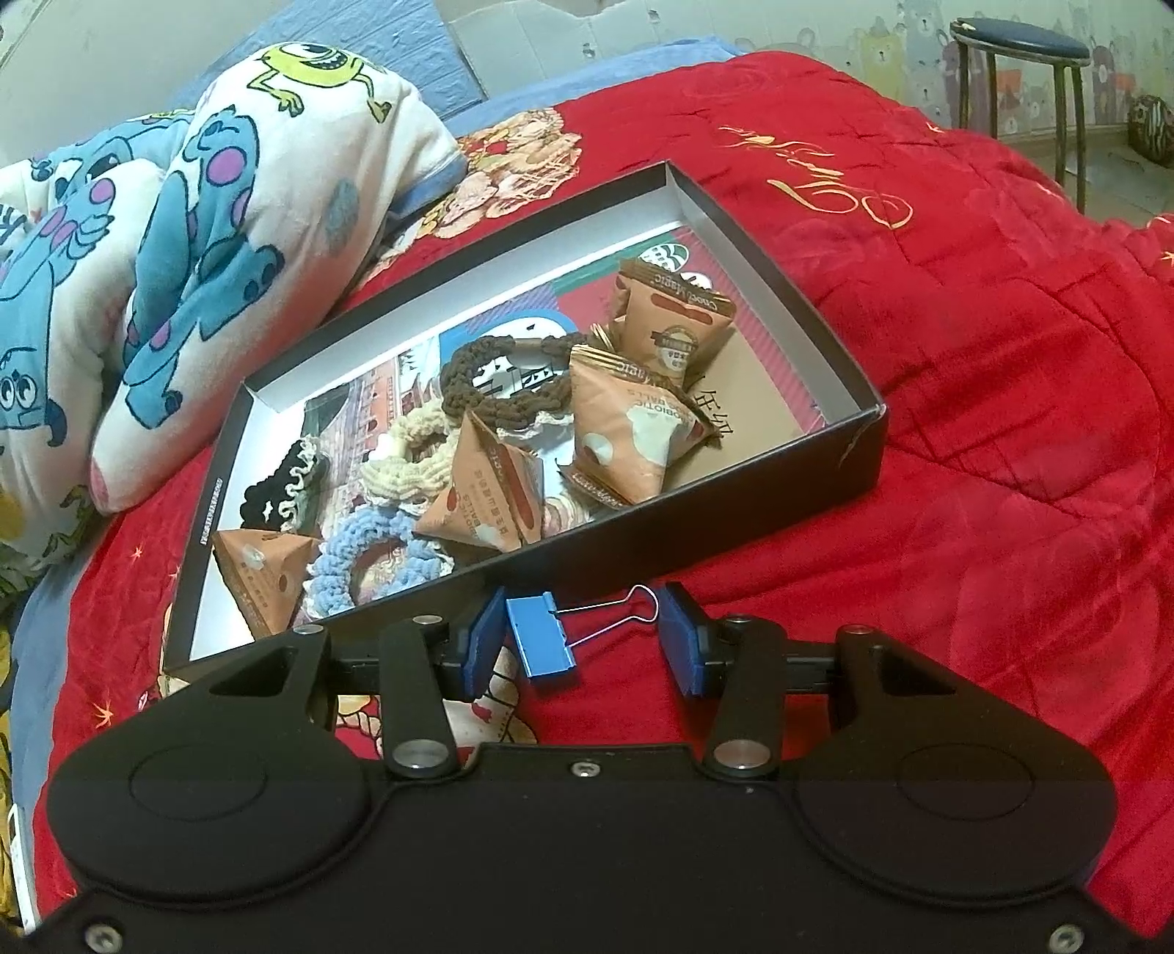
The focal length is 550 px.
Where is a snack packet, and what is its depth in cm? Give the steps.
Location: (491, 505)
Edge pixels: (472, 545), (515, 447)
Size in pixels = sqrt((515 - 472)^2 + (545 - 447)^2) = 107 px
Physical size ≈ 3.6 cm
Depth = focal length * physical size / size in pixels = 550 * 3.6 / 107 = 18.5 cm
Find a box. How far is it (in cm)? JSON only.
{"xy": [365, 356], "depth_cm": 32.9}
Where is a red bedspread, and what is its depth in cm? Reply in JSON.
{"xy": [1012, 329], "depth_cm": 15.4}
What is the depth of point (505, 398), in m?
0.223
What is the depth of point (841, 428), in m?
0.141
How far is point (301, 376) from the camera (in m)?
0.335
